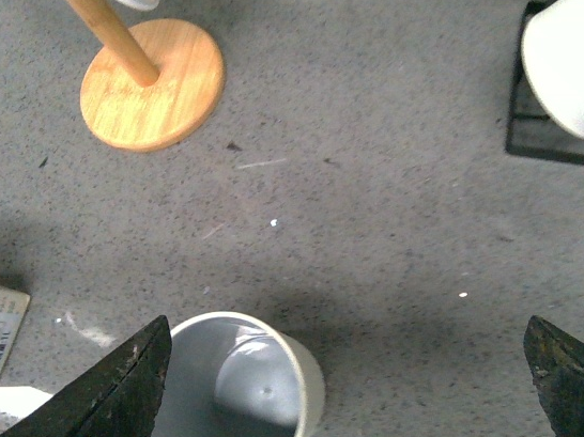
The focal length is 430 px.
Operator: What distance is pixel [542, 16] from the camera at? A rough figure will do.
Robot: 0.23 m
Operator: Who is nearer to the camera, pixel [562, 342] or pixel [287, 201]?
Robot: Pixel [562, 342]
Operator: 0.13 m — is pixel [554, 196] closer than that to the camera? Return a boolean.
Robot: False
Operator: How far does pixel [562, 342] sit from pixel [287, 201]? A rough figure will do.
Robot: 0.24 m
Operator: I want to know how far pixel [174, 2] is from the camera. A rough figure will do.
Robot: 0.41 m
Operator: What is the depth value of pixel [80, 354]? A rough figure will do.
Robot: 0.31 m
